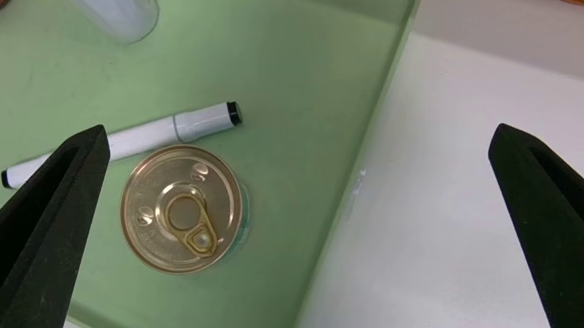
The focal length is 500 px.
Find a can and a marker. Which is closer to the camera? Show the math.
Can: at (180, 209), depth ~ 25.9 cm
Marker: at (142, 139), depth ~ 29.0 cm
Comparison: 25.9 < 29.0
Closer to the camera: can
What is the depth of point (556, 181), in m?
0.095
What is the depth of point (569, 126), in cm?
26.3
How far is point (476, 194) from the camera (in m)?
0.266
